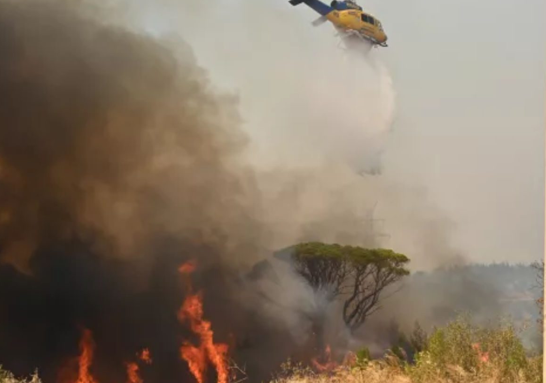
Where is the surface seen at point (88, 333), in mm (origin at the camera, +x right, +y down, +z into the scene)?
(-8420, 6454, 32113)

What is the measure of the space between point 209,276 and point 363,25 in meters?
16.1

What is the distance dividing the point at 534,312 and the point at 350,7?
26.3 meters

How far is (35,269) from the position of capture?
31886mm

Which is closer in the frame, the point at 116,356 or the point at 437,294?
the point at 116,356

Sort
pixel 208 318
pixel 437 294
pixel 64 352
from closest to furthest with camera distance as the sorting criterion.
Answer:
1. pixel 64 352
2. pixel 208 318
3. pixel 437 294

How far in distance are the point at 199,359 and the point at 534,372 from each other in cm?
2407

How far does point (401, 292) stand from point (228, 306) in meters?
16.2

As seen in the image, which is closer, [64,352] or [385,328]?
[64,352]

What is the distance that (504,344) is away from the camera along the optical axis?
49.4 ft

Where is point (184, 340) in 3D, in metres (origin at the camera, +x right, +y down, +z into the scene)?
(-4.35, 7.36, 34.98)

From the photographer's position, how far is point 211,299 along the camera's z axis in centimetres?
3840

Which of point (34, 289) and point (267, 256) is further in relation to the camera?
point (267, 256)

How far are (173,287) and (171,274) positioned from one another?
0.86 m

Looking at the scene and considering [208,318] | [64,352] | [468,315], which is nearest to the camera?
[468,315]

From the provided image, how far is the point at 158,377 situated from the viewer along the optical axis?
32748 mm

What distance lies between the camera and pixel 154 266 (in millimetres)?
36619

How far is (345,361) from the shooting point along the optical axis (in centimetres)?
2793

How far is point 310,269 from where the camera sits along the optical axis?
46464 millimetres

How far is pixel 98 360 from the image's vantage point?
104 ft

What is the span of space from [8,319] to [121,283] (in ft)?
20.0

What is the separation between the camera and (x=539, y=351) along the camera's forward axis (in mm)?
18038

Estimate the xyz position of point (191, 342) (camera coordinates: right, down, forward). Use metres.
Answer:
(-4.02, 7.48, 35.12)
